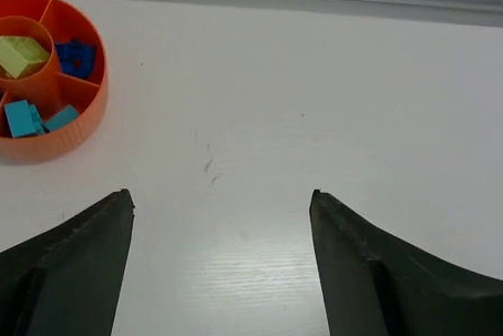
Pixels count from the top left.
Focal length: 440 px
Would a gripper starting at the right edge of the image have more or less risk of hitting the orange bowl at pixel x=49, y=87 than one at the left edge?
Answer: less
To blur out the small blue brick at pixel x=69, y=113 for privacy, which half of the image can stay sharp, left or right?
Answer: right
